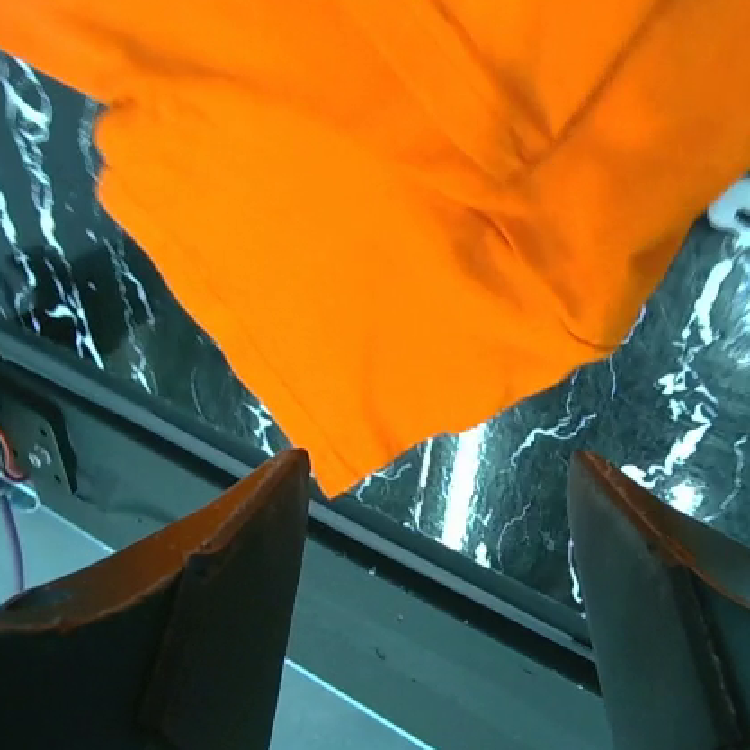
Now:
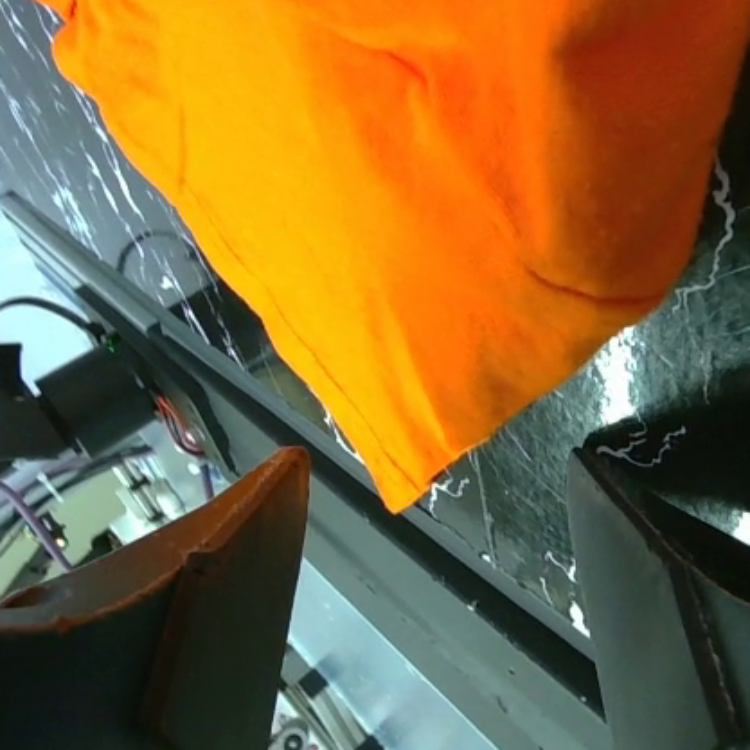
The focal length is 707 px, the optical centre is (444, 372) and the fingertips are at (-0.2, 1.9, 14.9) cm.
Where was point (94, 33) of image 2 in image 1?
[155, 124]
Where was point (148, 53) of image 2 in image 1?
[193, 145]
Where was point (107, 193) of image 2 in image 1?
[5, 223]
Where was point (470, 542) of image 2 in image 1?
[392, 514]
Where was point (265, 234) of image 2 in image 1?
[264, 286]
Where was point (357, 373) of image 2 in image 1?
[328, 391]
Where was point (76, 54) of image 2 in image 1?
[128, 136]
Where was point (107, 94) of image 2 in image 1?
[132, 164]
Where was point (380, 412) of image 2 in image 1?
[344, 420]
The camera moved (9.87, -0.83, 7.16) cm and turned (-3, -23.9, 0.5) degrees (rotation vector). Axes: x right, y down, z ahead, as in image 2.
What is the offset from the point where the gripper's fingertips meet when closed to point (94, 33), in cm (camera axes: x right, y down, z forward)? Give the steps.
In image 1: (155, 124)
Lens distortion: small
With the camera's turn undone = (155, 124) rotated by (3, 23.9, -0.5) degrees = (460, 103)
Parallax in x = 460 - 94 = 366 px
Pixels from centre = 460 - 444 = 16 px
Depth = (focal length * move right - pixels from centre * move ahead) / parallax = (707 * 9.87 - 16 * 7.16) / 366 = (6978.09 - 114.56) / 366 = 6863.53 / 366 = 18.8 cm
Right of the camera: about -9.5 cm
Down from the camera: about -9.1 cm
From the fingertips = (right, down, depth) - fingertips = (-9.5, -9.1, 18.8) - (-0.2, 1.9, 14.9) = (-9.3, -11.0, 3.9) cm
Would closing now pinch that exact spot? no
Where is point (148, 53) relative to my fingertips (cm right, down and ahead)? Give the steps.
In image 1: (193, 145)
Lens distortion: small
With the camera's turn undone = (193, 145) rotated by (3, 23.9, -0.5) degrees = (494, 118)
Parallax in x = 494 - 148 = 346 px
Pixels from centre = 494 - 444 = 50 px
Depth = (focal length * move right - pixels from centre * move ahead) / parallax = (707 * 9.87 - 50 * 7.16) / 346 = (6978.09 - 358) / 346 = 6620.09 / 346 = 19.1 cm
Right of the camera: about -8.1 cm
Down from the camera: about -8.8 cm
From the fingertips = (right, down, depth) - fingertips = (-8.1, -8.8, 19.1) - (-0.2, 1.9, 14.9) = (-7.9, -10.7, 4.2) cm
Would closing now pinch that exact spot? no
